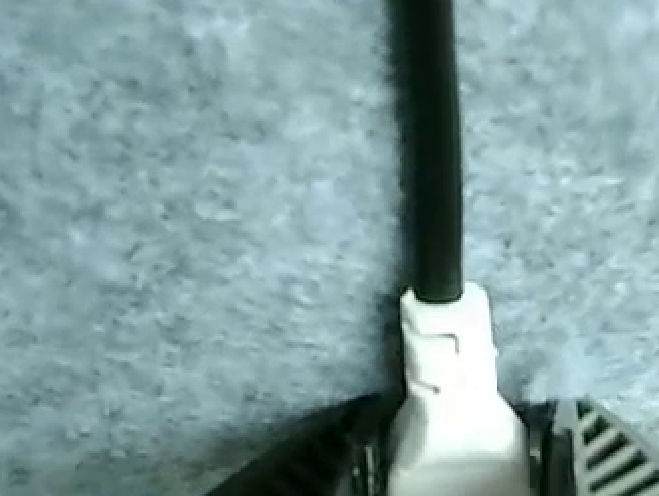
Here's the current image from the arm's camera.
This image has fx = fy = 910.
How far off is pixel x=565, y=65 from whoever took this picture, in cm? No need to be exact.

8cm

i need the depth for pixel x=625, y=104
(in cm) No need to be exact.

8cm

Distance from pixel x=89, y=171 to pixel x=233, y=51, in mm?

19mm

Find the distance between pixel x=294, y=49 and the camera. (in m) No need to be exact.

0.08m

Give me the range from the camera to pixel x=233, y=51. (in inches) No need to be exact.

3in

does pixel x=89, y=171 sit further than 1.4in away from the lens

yep

